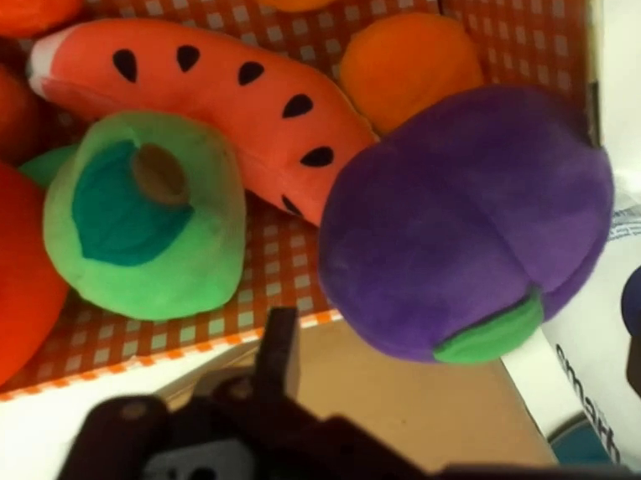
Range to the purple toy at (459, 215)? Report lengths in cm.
14
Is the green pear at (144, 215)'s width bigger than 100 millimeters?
No.
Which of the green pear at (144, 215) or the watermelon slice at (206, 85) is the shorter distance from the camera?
green pear
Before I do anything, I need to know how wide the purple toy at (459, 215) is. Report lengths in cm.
8
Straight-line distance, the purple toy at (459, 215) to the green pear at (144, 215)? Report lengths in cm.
8
